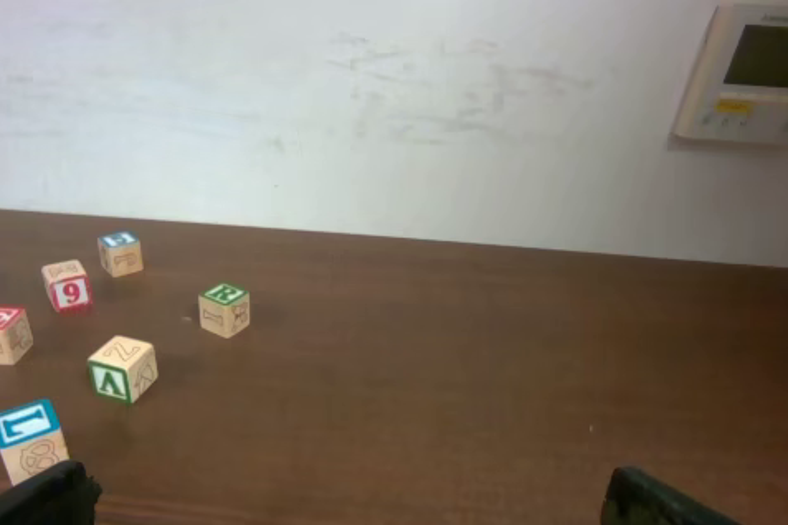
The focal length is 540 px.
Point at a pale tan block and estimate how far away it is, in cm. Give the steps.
Location: (124, 370)
Opposite edges: (90, 357), (156, 379)
Apparent size = sqrt((156 - 90)^2 + (379 - 357)^2) = 70 px
Physical size ≈ 4.5 cm
Distance from the camera = focal length * physical size / apparent size = 540 * 4.5 / 70 = 34.7 cm
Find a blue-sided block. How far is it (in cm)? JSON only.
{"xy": [25, 421], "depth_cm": 29.3}
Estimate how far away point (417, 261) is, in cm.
58.0
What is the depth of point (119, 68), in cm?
54.5
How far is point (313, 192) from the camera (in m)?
0.607
